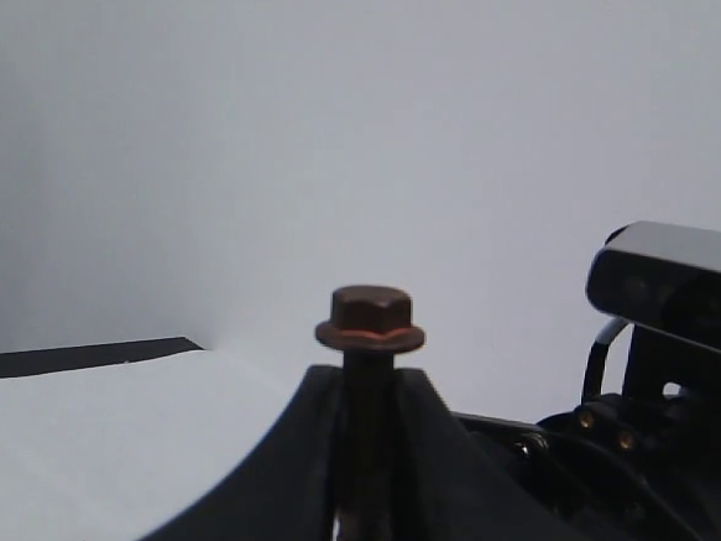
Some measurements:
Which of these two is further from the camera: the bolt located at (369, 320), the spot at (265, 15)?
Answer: the spot at (265, 15)
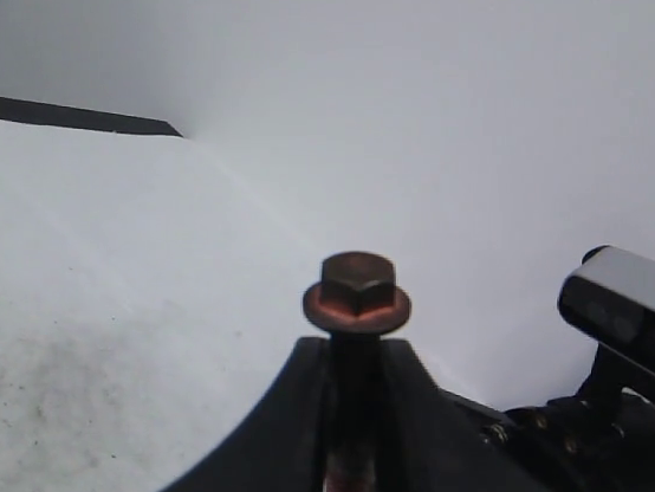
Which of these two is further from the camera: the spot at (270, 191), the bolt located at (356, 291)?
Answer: the spot at (270, 191)
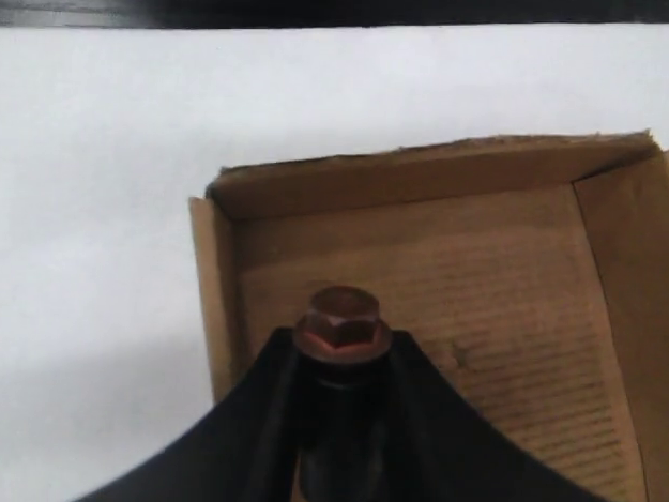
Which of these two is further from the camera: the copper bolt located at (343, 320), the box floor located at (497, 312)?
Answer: the box floor
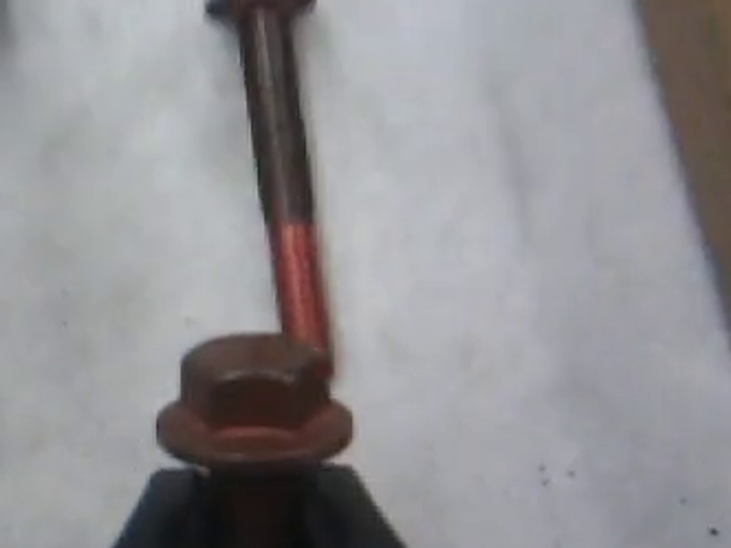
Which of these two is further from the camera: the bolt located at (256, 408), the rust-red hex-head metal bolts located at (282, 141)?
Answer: the rust-red hex-head metal bolts
